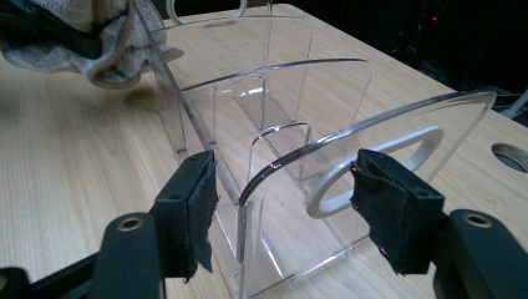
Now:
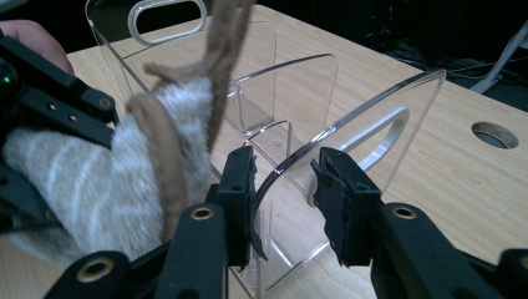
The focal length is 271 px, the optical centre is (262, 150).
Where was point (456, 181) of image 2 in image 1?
[469, 197]
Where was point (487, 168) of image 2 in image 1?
[503, 189]
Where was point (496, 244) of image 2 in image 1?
hidden
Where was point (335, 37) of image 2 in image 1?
[361, 44]
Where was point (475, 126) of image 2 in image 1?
[495, 147]
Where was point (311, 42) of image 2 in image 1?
[338, 47]
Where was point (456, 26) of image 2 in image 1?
[485, 52]
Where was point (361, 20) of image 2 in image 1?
[388, 35]
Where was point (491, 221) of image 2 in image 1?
hidden
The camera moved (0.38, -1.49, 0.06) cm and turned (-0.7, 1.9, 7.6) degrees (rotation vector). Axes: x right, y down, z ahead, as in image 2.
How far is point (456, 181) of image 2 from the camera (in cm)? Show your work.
Match in image 1: (469, 197)
Lens distortion: small
Corrected for the turn = (469, 197) rotated by (0.7, -1.9, -7.6) degrees = (459, 166)
Shift in y = 166 − 181 = -15 px
Pixels from centre = 166 − 150 = 16 px
Depth = (focal length × move down − pixels from centre × move ahead) ÷ shift = (271 × (-1.49) − 16 × 0.06) ÷ (-15) = (-403.79 − 0.96) ÷ (-15) = -404.75 ÷ (-15) = 27.0 cm
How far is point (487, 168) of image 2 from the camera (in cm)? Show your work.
Match in image 1: (503, 189)
Lens distortion: small
Corrected for the turn = (503, 189) rotated by (0.7, -1.9, -7.6) degrees = (490, 154)
Shift in y = 154 − 168 = -14 px
Pixels from centre = 154 − 150 = 4 px
Depth = (focal length × move down − pixels from centre × move ahead) ÷ shift = (271 × (-1.49) − 4 × 0.06) ÷ (-14) = (-403.79 − 0.24) ÷ (-14) = -404.03 ÷ (-14) = 28.9 cm
